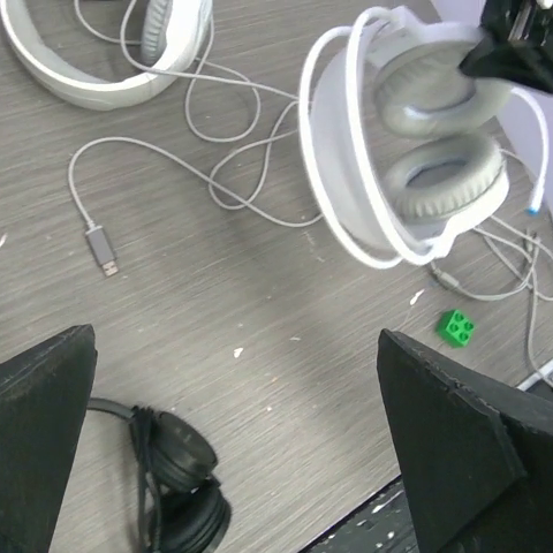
Operator: To slide the black headphones to the horizontal centre of the photo, which way should it move, right or left?
Robot: right
Operator: Suppose the image is a map with north at the top. Is the white padded headset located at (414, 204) north of the black headphones?
Robot: yes
Operator: Would a person facing the camera see the white padded headset to the left of the black headphones?
Robot: yes
Operator: Suppose a fan blew on the white padded headset from the side that faces away from the centre of the picture. Which way would it get pushed, left or right?
Robot: left
